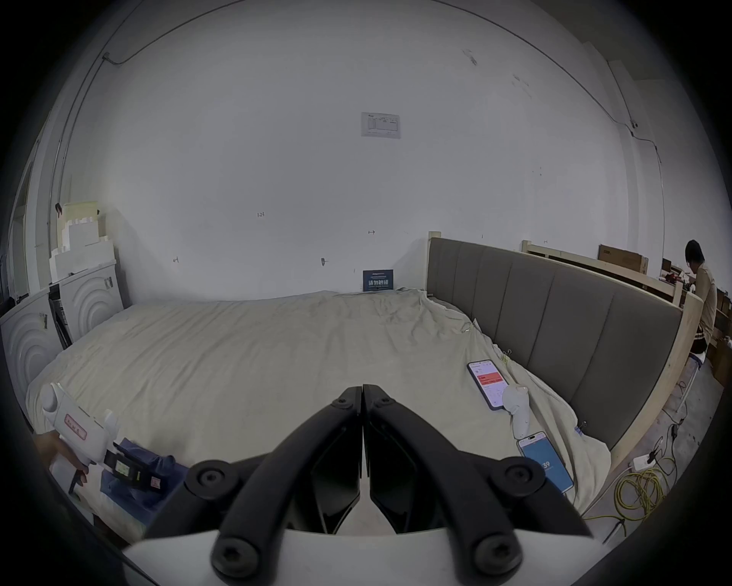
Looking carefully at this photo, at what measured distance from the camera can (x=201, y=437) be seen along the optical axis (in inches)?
11.41

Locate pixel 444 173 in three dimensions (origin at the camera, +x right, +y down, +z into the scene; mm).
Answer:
(465, -711, 1107)

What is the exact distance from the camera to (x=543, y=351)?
1.279 ft

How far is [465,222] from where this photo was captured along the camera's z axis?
121.3cm

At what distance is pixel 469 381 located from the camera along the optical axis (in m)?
0.467

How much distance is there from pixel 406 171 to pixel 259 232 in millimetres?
890

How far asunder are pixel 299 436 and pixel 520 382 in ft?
1.789

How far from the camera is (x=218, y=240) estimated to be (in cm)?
104.0

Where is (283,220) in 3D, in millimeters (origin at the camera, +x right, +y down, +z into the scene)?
(-444, -395, 1073)

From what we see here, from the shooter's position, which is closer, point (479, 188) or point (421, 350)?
point (421, 350)

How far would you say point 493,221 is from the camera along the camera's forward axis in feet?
4.048

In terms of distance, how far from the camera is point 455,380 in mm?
475

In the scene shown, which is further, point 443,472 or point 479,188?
point 479,188

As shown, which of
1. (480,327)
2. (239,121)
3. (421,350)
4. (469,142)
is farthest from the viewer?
(469,142)

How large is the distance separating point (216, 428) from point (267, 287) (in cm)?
93.6

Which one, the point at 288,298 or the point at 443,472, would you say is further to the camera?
the point at 288,298

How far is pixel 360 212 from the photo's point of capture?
1122mm

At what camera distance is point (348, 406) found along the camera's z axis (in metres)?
0.082

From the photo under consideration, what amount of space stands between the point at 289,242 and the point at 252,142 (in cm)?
63.2

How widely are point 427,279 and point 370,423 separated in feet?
3.696

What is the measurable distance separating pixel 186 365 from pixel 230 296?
74.1 cm

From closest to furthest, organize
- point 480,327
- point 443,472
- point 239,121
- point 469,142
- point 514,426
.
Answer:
point 443,472, point 514,426, point 480,327, point 239,121, point 469,142

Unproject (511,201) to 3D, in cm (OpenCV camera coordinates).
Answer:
(101.0, -64.2, 120.8)
